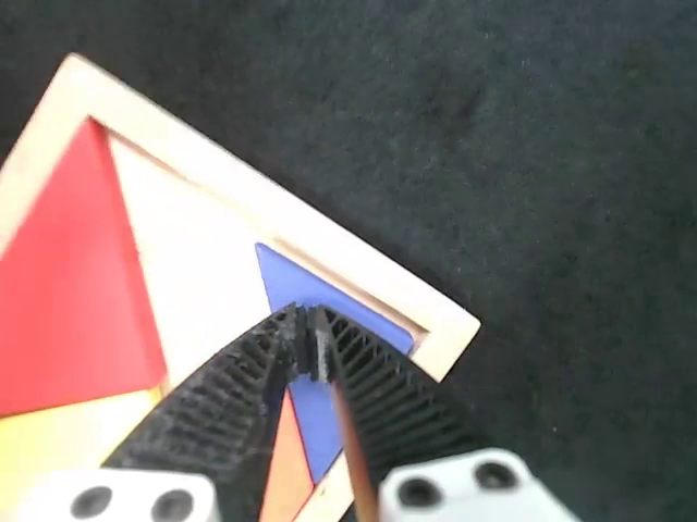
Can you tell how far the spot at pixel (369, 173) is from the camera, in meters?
Approx. 0.13 meters.
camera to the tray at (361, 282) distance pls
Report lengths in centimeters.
Approx. 13 centimeters.
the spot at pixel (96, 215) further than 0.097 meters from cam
Yes.
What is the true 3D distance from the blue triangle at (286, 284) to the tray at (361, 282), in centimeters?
Approx. 2 centimeters.
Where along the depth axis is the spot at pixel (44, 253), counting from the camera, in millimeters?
Approx. 124 millimeters.
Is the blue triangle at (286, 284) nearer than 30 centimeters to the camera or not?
Yes.
